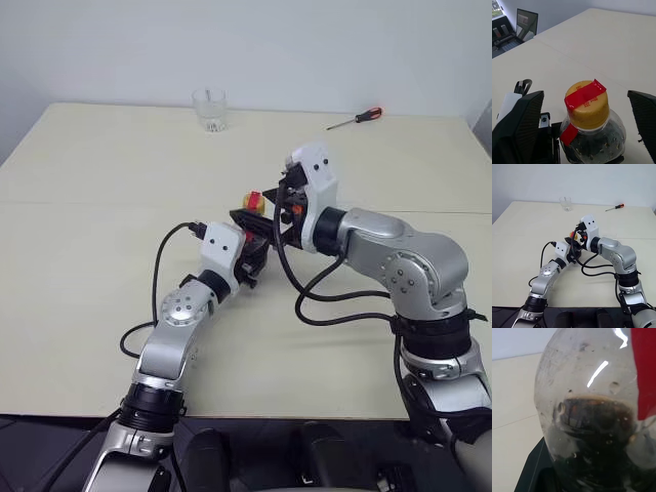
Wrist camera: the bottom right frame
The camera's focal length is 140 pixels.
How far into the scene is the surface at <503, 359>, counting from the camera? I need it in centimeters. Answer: 47.4
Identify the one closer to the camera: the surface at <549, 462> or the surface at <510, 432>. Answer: surface at <549, 462>
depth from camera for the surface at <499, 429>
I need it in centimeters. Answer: 20.3
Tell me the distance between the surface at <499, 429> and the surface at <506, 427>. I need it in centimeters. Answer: 0.9
